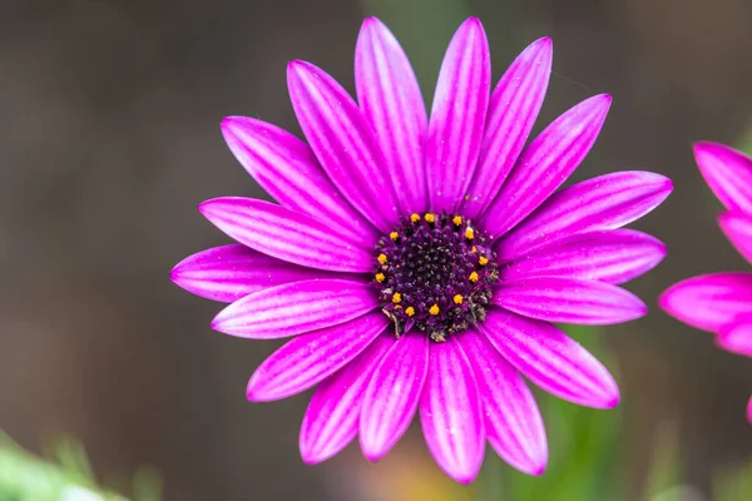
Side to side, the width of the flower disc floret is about 1.5 cm.
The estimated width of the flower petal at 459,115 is 0.6 cm.
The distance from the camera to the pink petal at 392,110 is 14.2 cm.
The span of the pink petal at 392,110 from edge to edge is 0.7 cm.
